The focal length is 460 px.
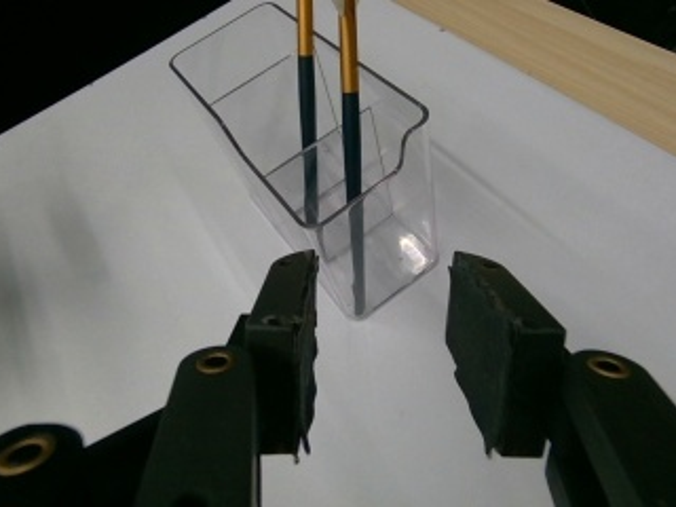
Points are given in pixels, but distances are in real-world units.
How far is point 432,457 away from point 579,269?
11.9 cm

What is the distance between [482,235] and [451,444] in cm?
11.2

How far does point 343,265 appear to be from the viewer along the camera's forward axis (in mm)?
197

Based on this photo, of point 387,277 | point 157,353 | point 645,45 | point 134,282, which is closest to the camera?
point 387,277

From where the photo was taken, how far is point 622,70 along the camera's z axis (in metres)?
0.331

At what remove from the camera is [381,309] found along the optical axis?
24.4cm

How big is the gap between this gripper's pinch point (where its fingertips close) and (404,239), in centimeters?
10.3

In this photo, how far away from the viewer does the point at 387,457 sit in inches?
8.04

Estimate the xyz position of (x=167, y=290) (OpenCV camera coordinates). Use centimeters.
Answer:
(-10.4, 2.3, 28.2)

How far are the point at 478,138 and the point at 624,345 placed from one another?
0.149m

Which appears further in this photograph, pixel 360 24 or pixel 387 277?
pixel 360 24

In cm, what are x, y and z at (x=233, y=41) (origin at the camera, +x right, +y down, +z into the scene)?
(-5.4, -10.9, 23.5)

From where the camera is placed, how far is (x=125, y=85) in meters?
0.411

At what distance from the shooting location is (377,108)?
0.652ft

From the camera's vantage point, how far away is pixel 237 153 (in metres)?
0.201

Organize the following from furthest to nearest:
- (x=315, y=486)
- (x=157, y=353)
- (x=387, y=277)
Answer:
1. (x=157, y=353)
2. (x=387, y=277)
3. (x=315, y=486)

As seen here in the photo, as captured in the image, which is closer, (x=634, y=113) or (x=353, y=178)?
(x=353, y=178)

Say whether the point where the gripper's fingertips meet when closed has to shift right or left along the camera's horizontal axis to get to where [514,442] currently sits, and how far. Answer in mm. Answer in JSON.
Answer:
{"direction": "right", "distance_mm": 21}

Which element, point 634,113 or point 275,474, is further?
point 634,113

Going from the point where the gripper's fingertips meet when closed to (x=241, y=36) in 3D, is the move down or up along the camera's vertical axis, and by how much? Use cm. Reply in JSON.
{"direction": "up", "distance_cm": 11.8}

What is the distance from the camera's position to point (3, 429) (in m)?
0.256

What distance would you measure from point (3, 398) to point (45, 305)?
6.0 centimetres

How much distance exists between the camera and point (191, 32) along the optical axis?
1.424 ft

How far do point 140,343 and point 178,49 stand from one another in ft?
0.955

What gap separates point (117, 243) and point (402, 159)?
0.226m

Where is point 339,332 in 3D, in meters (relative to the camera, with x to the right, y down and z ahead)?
(0.001, 0.042, 0.242)

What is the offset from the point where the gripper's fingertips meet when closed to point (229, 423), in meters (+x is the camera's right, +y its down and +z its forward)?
(-0.022, 0.015, -0.055)
